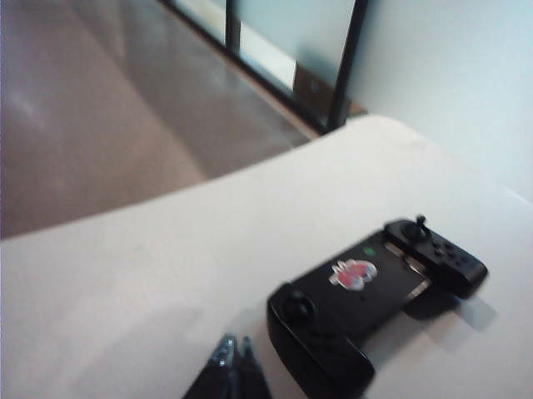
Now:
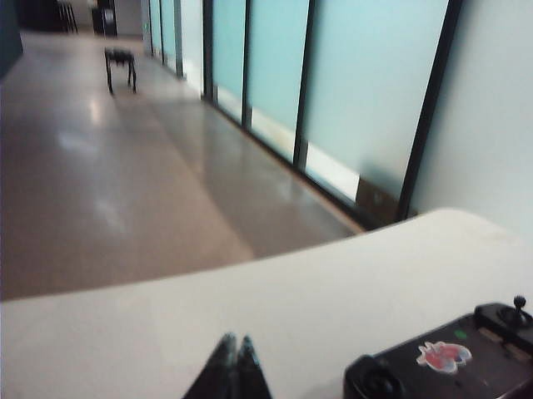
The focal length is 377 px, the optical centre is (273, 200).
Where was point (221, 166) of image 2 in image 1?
[144, 51]
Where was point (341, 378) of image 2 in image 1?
[264, 303]
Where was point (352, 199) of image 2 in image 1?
[290, 88]
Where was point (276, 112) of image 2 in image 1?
out of view
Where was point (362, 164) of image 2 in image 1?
[298, 49]
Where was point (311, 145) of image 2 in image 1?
[244, 25]
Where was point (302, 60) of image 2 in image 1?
out of view
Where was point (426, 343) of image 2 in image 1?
[339, 262]
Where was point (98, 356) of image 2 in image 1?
[27, 306]
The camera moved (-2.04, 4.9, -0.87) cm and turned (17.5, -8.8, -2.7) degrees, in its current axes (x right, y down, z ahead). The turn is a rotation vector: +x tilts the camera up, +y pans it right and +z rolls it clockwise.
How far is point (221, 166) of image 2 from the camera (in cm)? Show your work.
In image 1: (144, 51)
Lens distortion: small
Without the rotation = (144, 51) rotated by (-17.5, 8.8, 2.7) degrees = (216, 172)
Disparity in y = 172 - 166 = 6 px, too small to triangulate
Depth: about 265.3 cm
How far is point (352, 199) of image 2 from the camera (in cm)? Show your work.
In image 1: (290, 88)
Lens distortion: small
Without the rotation = (290, 88) rotated by (-17.5, 8.8, 2.7) degrees = (350, 208)
Disparity in y = 208 - 199 = 9 px, too small to triangulate
Depth: about 217.8 cm
